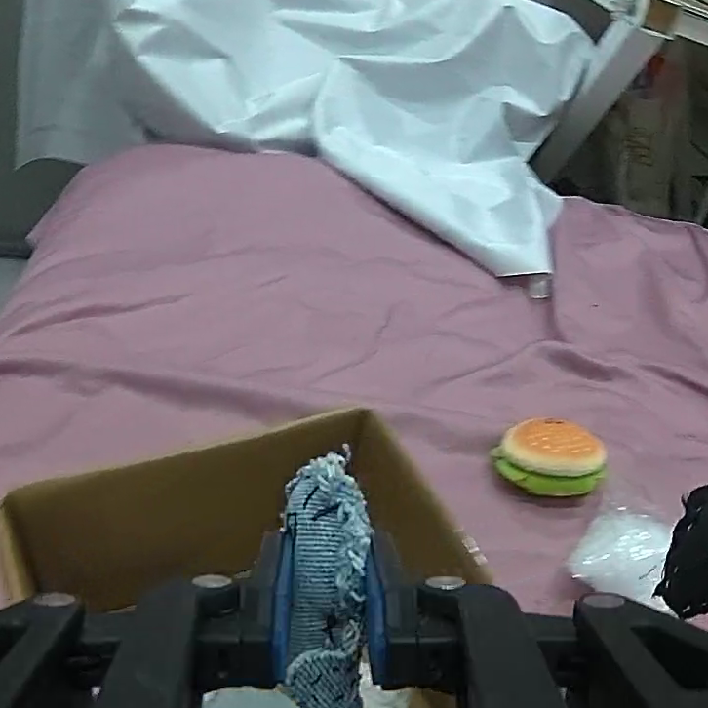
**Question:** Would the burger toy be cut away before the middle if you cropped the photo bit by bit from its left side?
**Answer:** no

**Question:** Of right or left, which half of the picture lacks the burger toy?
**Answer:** left

